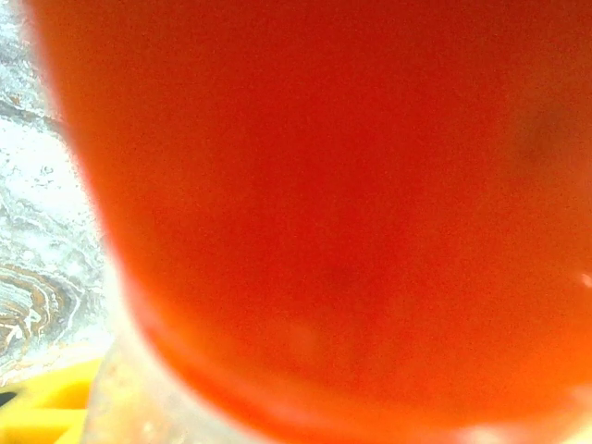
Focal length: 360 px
Query: Compute the depth of point (8,184) in camera coordinates. Use centimeters.
Result: approximately 22.5 cm
Query: I want to know how far point (6,163) is from the camera. Use centimeters.
Result: approximately 22.7 cm
Query: Of point (71,388) and point (108,341), is the latter farther from the camera?
Result: yes
Query: What depth does the camera see point (36,232) at? Use centimeters.
Result: approximately 23.2 cm
Query: What is the depth value of point (94,349)? Use centimeters.
Result: approximately 24.7 cm
Query: How far are point (94,349) and point (8,184) from each other? Use centimeters.
Result: approximately 12.0 cm
Query: What is the distance between the camera and point (28,164)? Use centimeters.
Result: approximately 23.6 cm
